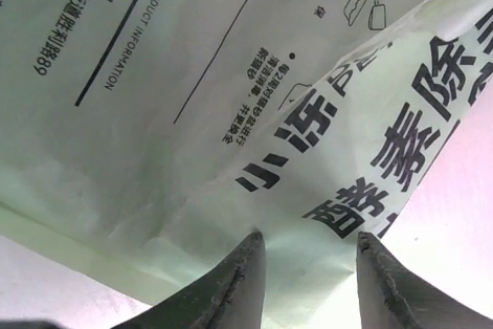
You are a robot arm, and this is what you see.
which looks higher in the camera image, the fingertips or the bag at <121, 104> the bag at <121, 104>
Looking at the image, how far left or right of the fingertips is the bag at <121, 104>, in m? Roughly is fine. 0.05 to the left
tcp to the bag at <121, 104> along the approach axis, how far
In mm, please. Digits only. 18
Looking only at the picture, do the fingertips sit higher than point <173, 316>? yes
